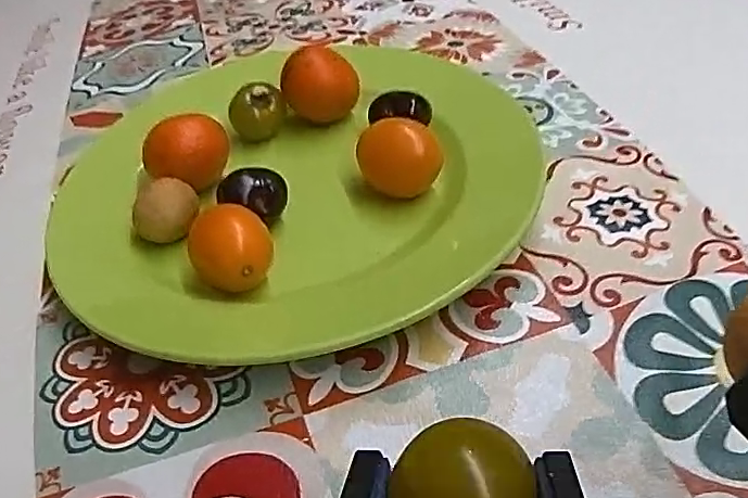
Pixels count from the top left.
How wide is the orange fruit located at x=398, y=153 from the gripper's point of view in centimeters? roughly 3.5 cm
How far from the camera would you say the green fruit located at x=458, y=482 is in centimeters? roughly 10.8 cm
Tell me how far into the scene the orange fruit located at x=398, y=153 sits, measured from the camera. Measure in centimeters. roughly 26.2 cm
